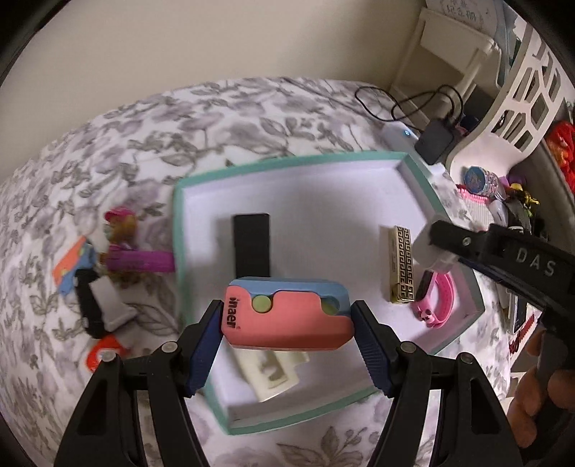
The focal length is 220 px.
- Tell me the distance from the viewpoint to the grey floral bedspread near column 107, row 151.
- Approximately 9.5 in.
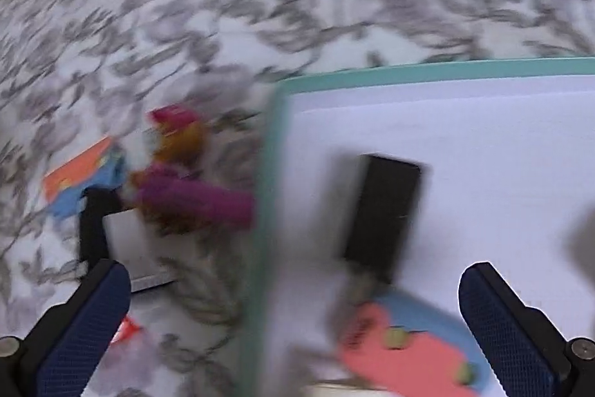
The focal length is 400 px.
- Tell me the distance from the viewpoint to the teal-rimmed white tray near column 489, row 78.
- Approximately 8.4 in.
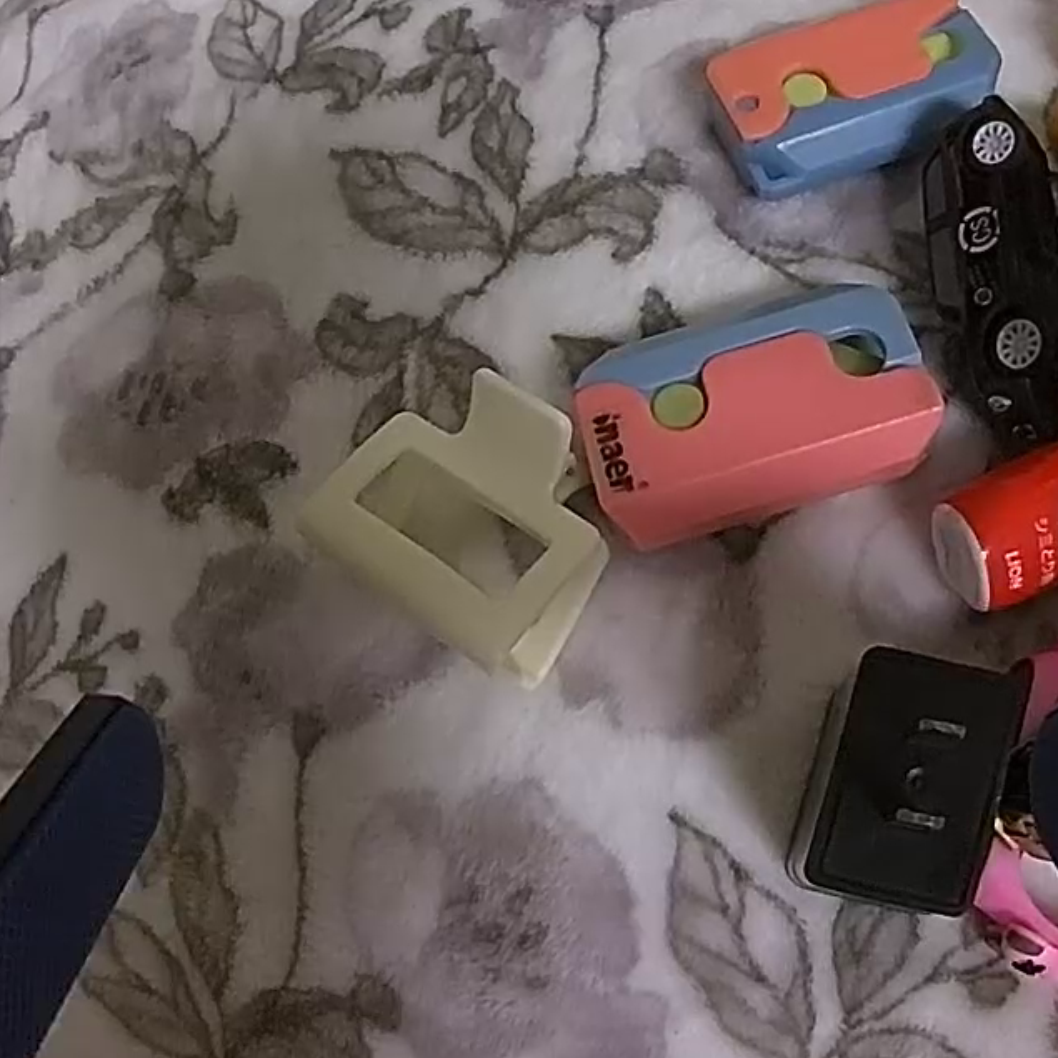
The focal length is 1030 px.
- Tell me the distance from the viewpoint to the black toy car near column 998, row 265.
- Approximately 7.4 in.
